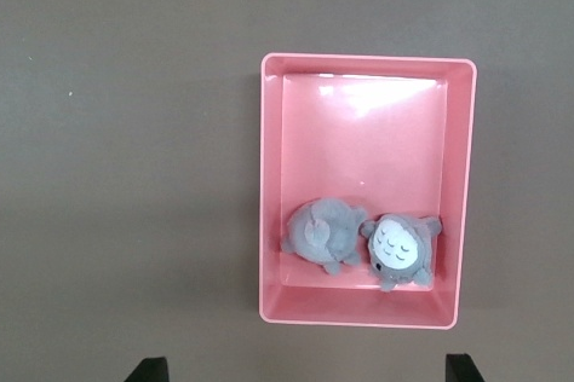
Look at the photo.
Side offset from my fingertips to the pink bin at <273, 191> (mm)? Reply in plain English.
Maybe 69 mm to the left.
